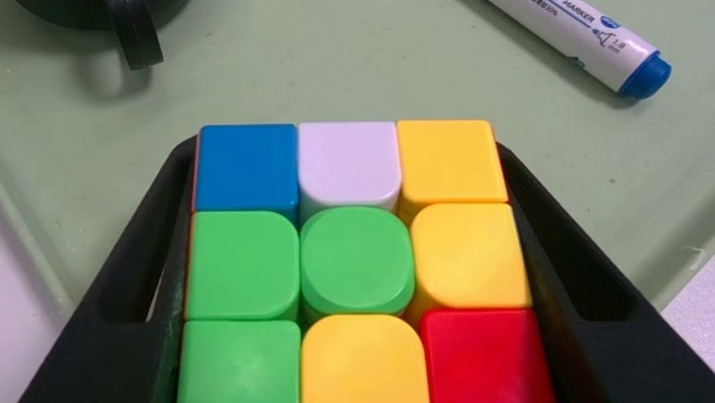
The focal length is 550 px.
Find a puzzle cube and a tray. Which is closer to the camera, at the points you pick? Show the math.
Puzzle cube: pixel (355, 237), depth ≈ 8.7 cm
Tray: pixel (329, 31), depth ≈ 19.0 cm
Compare the depths: 8.7 < 19.0
Closer: puzzle cube
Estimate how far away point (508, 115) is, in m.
0.173
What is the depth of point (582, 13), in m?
0.170
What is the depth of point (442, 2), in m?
0.197
